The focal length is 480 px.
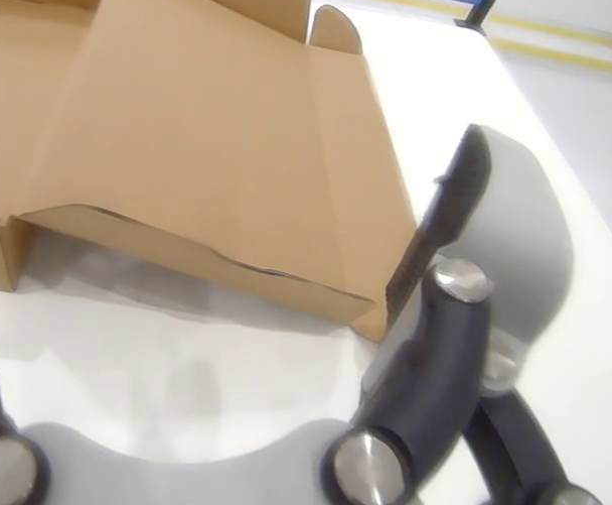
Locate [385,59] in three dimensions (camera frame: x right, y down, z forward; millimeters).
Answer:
(87, -207, 526)

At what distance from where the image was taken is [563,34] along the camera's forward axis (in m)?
2.810

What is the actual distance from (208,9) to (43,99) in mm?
177

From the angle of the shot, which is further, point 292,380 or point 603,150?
point 603,150

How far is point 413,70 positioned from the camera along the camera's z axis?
530 millimetres

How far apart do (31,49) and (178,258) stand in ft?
0.938

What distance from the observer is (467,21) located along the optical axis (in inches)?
101.62

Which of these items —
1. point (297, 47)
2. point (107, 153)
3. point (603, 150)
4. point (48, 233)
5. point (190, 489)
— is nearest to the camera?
point (190, 489)

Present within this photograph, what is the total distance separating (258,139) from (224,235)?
0.098m

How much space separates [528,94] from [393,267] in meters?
2.385

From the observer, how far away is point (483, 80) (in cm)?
55.7

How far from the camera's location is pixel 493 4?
2567mm

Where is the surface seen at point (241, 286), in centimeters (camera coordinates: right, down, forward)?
(-3.5, 1.8, 26.0)

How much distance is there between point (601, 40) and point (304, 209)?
10.696 feet

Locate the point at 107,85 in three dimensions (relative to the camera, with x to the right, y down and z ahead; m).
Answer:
(-0.131, -0.107, 0.290)

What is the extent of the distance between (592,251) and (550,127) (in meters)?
2.092

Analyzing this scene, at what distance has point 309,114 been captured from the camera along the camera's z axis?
41.4cm

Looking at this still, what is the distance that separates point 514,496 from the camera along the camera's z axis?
3.18 inches

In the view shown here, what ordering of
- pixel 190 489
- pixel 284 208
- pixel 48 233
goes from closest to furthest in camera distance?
1. pixel 190 489
2. pixel 48 233
3. pixel 284 208

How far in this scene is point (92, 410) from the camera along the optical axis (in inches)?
9.78

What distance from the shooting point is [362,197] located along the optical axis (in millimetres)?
388

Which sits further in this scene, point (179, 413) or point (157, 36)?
point (157, 36)
